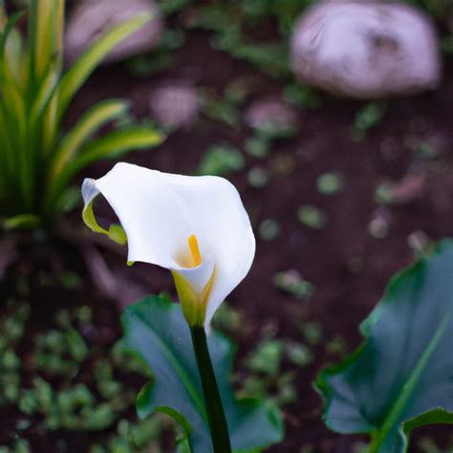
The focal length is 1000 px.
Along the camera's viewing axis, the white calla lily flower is 0.7 meters out.
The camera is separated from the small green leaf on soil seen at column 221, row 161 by 1.2 meters.
